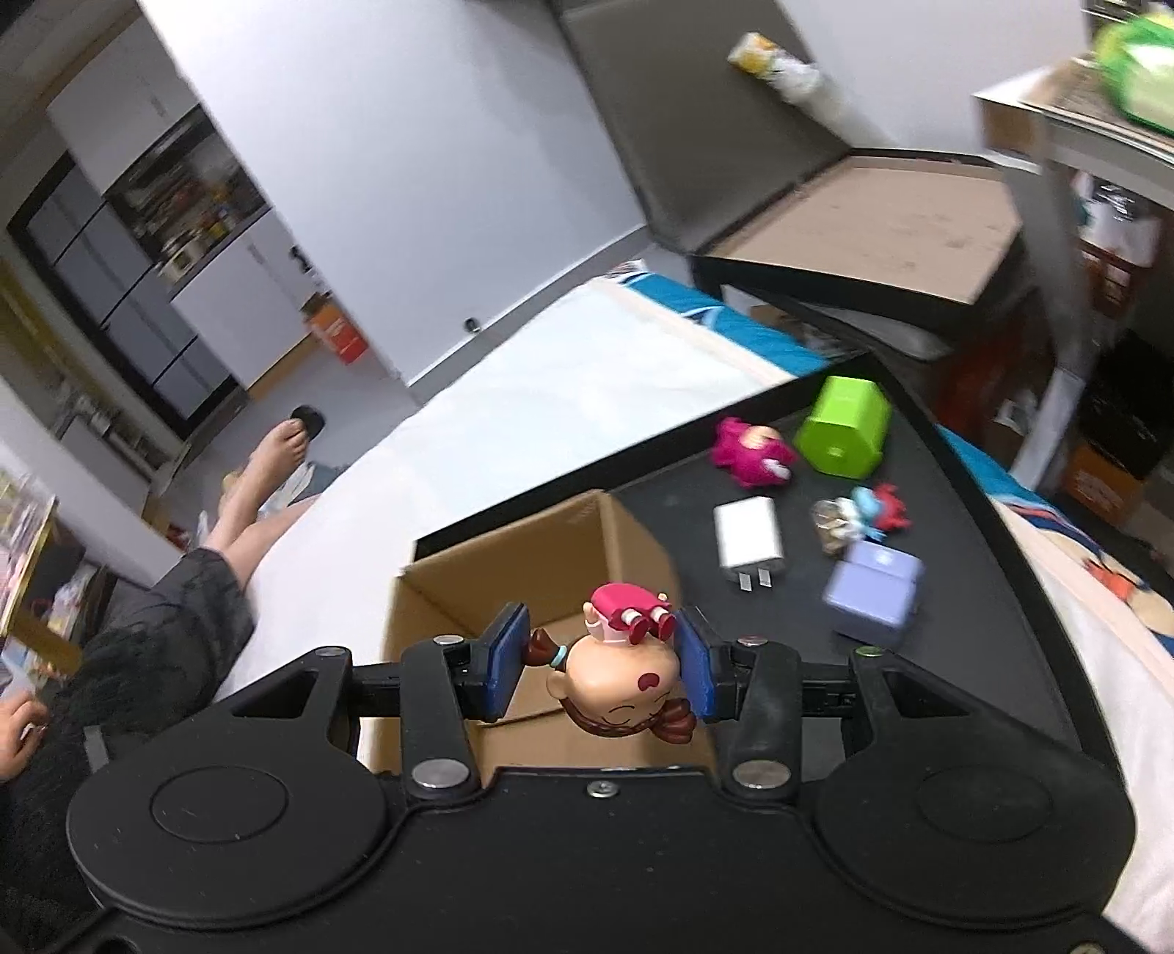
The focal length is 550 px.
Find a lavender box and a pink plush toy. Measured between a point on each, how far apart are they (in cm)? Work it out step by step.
Lavender box: pixel (874, 595), depth ≈ 25.4 cm
Pink plush toy: pixel (753, 452), depth ≈ 35.4 cm
Difference across the image ≈ 8.8 cm
Depth difference = 35.4 - 25.4 = 10.0 cm
Distance = sqrt(difference across the image^2 + depth difference^2) = sqrt(8.8^2 + 10.0^2) = 13.3 cm
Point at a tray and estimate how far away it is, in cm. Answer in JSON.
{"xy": [954, 529], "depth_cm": 29.2}
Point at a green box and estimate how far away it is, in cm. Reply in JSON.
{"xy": [844, 426], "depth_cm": 31.6}
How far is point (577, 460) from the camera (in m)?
0.474
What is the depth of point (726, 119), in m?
0.651
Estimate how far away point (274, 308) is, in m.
2.169
